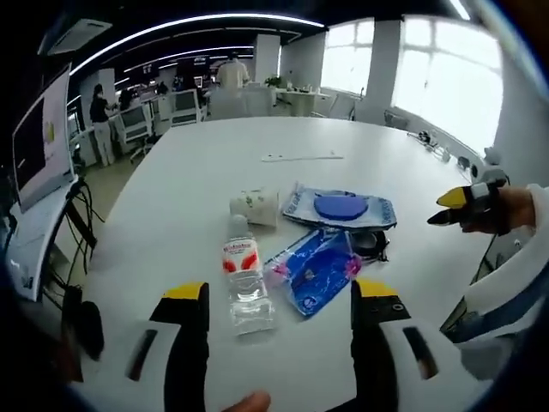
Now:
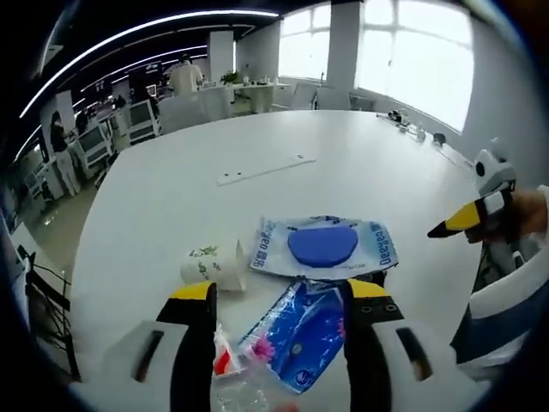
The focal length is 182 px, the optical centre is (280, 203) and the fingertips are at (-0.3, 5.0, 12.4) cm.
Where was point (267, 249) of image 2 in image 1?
[297, 204]
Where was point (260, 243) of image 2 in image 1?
[293, 199]
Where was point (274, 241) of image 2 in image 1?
[304, 200]
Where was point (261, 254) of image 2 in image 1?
[292, 206]
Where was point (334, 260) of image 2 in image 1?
[346, 216]
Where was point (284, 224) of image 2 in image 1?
[312, 190]
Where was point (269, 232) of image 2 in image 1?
[300, 193]
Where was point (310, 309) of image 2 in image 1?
[324, 245]
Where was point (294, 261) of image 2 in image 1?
[316, 214]
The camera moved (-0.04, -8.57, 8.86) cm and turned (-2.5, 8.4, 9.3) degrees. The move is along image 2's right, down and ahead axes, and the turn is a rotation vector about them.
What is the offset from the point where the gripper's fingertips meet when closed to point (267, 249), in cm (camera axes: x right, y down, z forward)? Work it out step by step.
Match in image 1: (297, 204)
Lens distortion: small
Without the rotation = (297, 204) rotated by (2.5, -8.4, -9.3) degrees = (270, 195)
Shift in y = 195 - 249 = -54 px
Pixels from centre = 195 - 203 = -8 px
Depth = (focal length × move down - pixels from centre × move ahead) / shift = (182 × (-8.57) - (-8) × 8.86) / (-54) = (-1559.74 - (-70.88)) / (-54) = -1488.86 / (-54) = 27.6 cm
Right of the camera ≈ -2.1 cm
Down from the camera ≈ 7.1 cm
From the fingertips = (right, down, depth) - fingertips = (-2.1, 7.1, 27.6) - (-0.3, 5.0, 12.4) = (-1.8, 2.1, 15.2) cm
If I closed now, would that point be between the fingertips? no
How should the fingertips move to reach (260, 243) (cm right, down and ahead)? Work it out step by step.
Match in image 1: (293, 199)
Lens distortion: small
Without the rotation = (293, 199) rotated by (2.5, -8.4, -9.3) degrees = (265, 191)
Shift in y = 191 - 243 = -52 px
Pixels from centre = 191 - 203 = -12 px
Depth = (focal length × move down - pixels from centre × move ahead) / shift = (182 × (-8.57) - (-12) × 8.86) / (-52) = (-1559.74 - (-106.32)) / (-52) = -1453.42 / (-52) = 28.0 cm
Right of the camera ≈ -3.2 cm
Down from the camera ≈ 6.2 cm
From the fingertips = (right, down, depth) - fingertips = (-3.2, 6.2, 28.0) - (-0.3, 5.0, 12.4) = (-2.9, 1.2, 15.6) cm
If I closed now, would that point be between the fingertips? no
